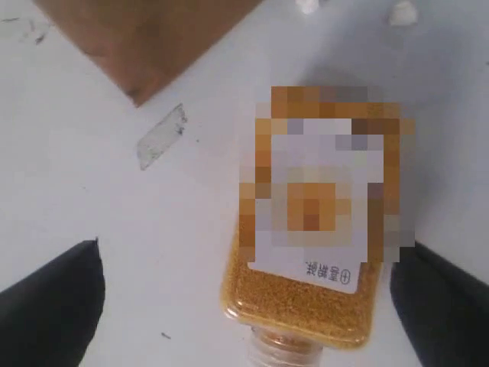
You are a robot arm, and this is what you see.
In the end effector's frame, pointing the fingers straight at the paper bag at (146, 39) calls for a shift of 6.3 centimeters to the left and 6.3 centimeters up.
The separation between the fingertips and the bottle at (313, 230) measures 8.2 centimeters.
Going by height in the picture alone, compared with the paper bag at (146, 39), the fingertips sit lower.
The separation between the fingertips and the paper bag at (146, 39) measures 17.4 centimeters.
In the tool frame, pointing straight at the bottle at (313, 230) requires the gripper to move down.
